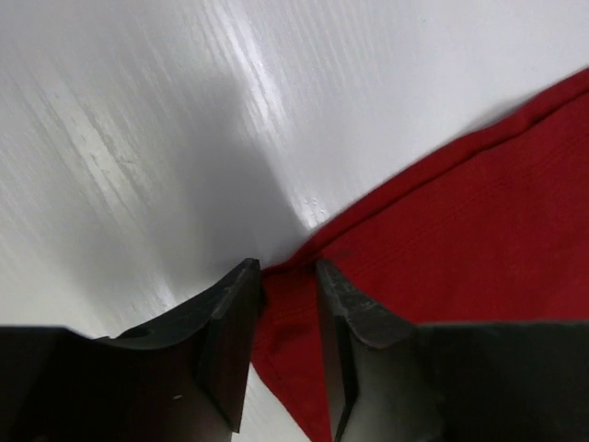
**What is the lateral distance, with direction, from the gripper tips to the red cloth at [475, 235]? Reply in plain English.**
Estimate: 89 millimetres right.

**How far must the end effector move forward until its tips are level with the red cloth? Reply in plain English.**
20 millimetres along the approach axis.

